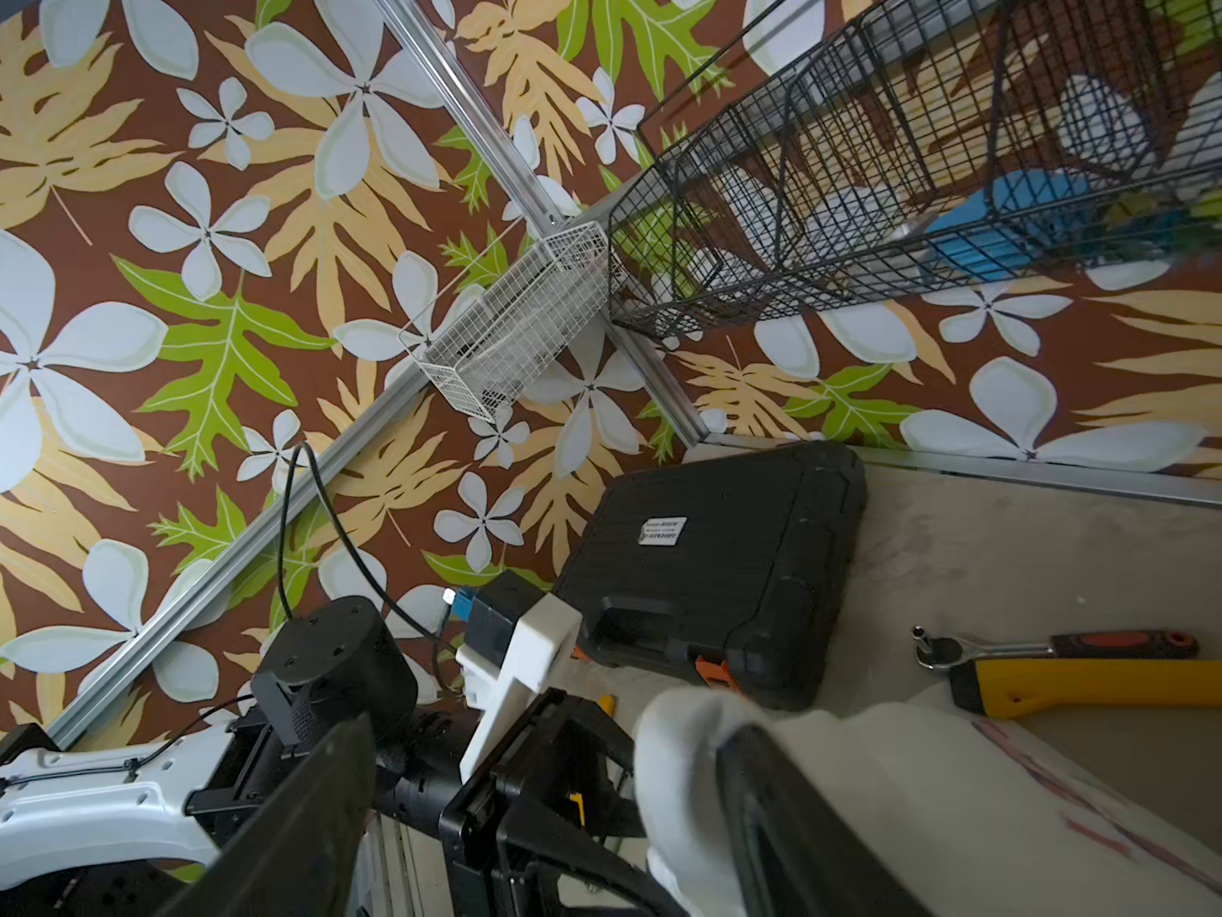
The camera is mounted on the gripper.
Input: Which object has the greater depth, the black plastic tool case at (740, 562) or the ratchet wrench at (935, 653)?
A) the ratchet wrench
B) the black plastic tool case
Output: B
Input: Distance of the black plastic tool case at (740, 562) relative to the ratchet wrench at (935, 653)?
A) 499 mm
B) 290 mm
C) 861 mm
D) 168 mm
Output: D
